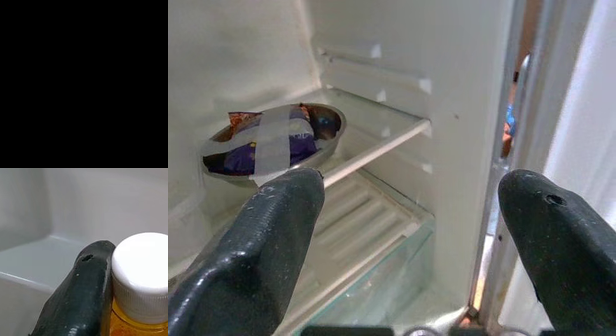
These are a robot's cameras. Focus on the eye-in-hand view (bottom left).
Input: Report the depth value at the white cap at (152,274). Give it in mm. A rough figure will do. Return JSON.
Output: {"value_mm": 74}
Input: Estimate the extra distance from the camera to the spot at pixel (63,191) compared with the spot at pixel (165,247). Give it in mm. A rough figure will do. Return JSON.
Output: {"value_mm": 157}
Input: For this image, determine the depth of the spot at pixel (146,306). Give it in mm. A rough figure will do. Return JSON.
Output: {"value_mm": 76}
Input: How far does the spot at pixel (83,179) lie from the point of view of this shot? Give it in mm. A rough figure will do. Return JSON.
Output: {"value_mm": 220}
